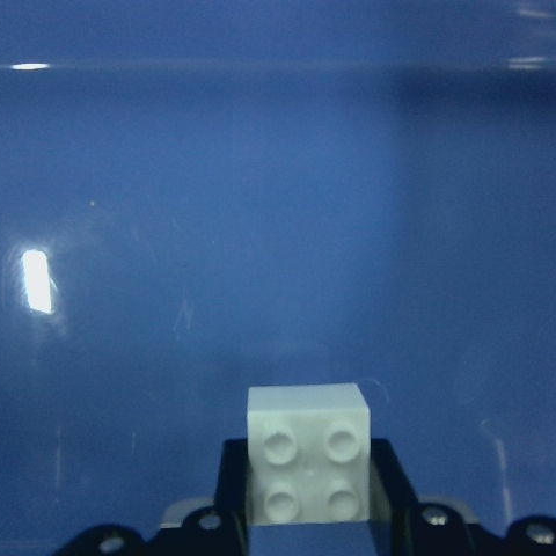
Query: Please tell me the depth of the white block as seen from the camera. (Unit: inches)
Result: 6in
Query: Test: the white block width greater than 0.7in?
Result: yes
